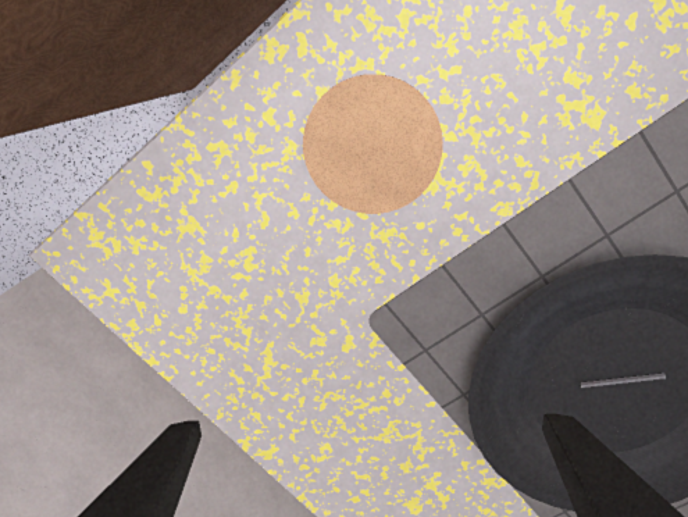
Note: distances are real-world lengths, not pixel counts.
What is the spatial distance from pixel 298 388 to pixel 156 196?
0.206 m

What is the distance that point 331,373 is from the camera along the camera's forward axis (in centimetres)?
45.6

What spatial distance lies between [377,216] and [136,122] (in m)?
0.814

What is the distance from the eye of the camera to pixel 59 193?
1.105 m

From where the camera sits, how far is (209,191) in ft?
1.301

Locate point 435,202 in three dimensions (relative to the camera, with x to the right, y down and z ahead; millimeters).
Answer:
(71, -43, 388)

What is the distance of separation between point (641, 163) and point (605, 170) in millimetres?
26

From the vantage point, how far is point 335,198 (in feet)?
1.271

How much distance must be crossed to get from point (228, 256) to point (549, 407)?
0.307 metres

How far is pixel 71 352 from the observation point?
2.144 feet

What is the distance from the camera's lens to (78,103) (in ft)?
1.893

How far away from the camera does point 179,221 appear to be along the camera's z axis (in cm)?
40.8

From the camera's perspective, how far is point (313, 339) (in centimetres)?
44.4

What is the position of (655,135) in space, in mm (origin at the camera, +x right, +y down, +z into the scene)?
(224, -88, 356)
